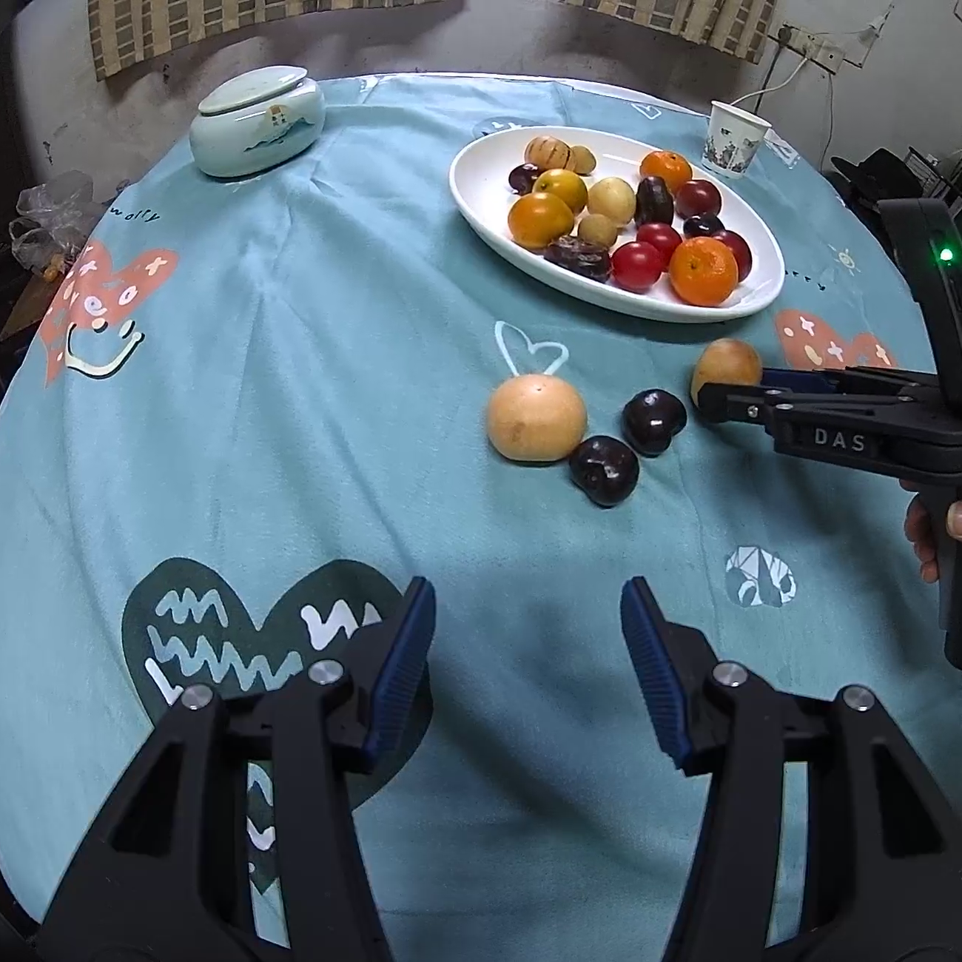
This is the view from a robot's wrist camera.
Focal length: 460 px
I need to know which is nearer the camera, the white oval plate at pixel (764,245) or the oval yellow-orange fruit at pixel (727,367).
Out of the white oval plate at pixel (764,245) and the oval yellow-orange fruit at pixel (727,367), closest to the camera is the oval yellow-orange fruit.
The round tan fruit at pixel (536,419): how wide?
The width across the round tan fruit at pixel (536,419) works out to 4.5 centimetres.
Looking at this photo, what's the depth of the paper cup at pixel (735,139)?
The paper cup at pixel (735,139) sits 35.7 centimetres from the camera.
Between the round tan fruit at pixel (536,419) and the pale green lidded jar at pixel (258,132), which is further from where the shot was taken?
Comparing the pale green lidded jar at pixel (258,132) with the round tan fruit at pixel (536,419), the object at greater depth is the pale green lidded jar.
